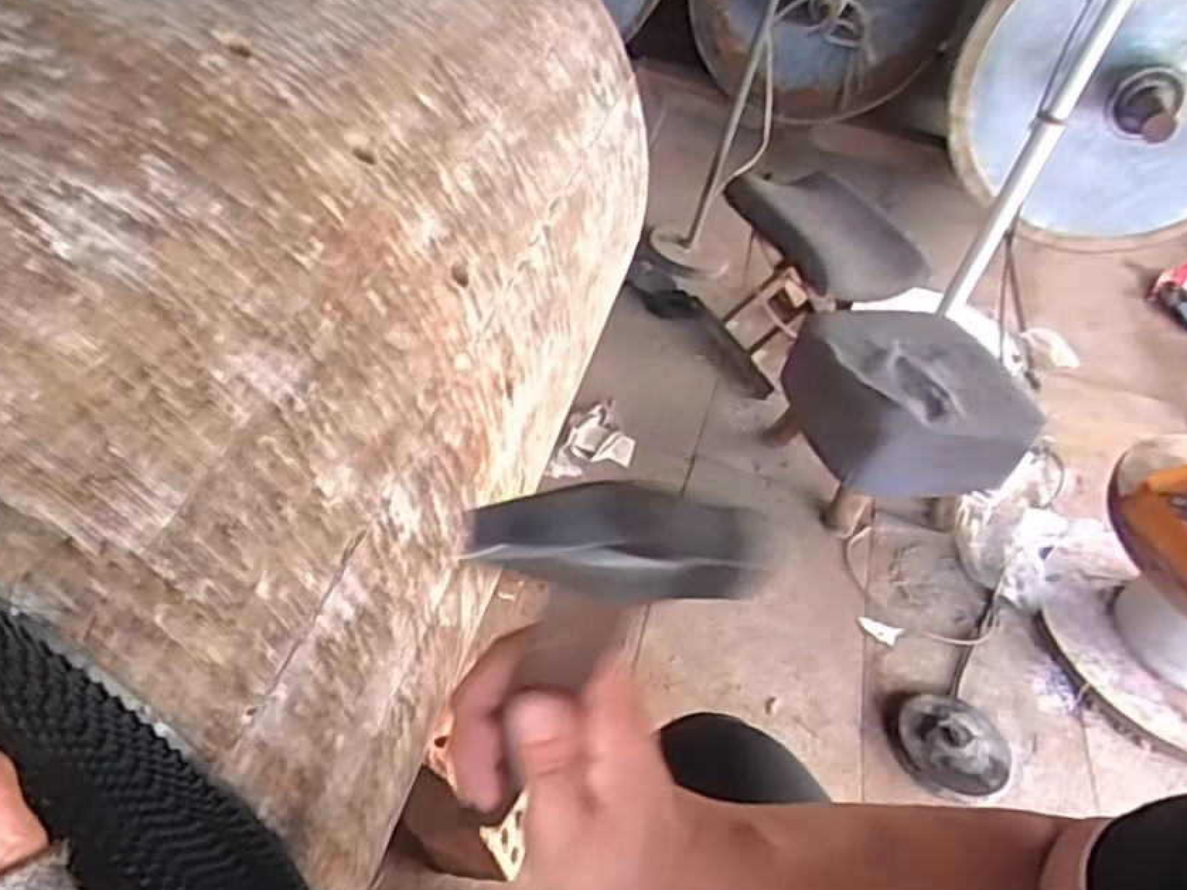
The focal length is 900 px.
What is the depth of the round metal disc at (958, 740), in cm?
113.6
